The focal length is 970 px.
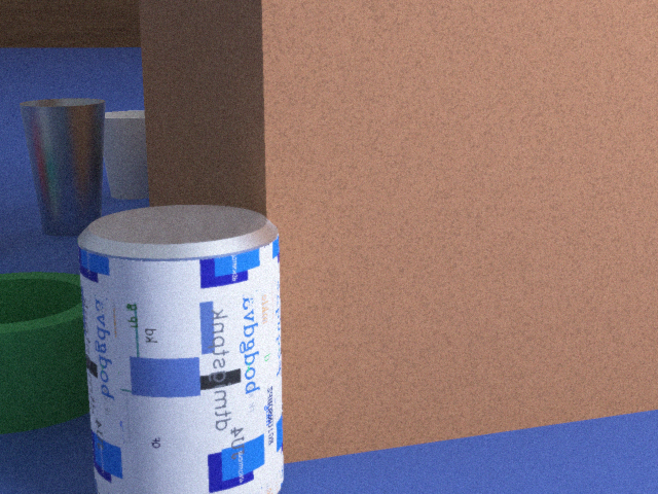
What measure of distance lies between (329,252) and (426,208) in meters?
0.045

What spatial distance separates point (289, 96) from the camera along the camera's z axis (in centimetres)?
37.5

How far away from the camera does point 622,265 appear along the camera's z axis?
0.439 m

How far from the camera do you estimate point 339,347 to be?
0.406 metres

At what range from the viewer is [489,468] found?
15.99 inches

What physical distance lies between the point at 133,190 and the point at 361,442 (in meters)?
0.594

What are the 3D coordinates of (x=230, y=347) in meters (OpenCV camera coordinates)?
(-0.035, 0.035, 0.342)

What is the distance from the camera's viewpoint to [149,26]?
0.683 m

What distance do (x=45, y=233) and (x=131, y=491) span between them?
507 millimetres

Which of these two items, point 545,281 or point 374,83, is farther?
point 545,281

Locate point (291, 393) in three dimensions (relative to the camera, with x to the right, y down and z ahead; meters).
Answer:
(-0.016, 0.061, 0.405)

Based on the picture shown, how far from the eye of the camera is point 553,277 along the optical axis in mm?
430

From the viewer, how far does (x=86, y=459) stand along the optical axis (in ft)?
1.365

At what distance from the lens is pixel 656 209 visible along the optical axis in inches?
17.21

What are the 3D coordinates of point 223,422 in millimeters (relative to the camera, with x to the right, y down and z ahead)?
(-38, 63, 346)

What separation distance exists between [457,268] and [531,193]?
45 mm

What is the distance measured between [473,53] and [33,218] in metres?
0.588

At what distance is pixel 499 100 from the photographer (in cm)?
40.2

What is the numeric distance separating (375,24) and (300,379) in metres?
0.147
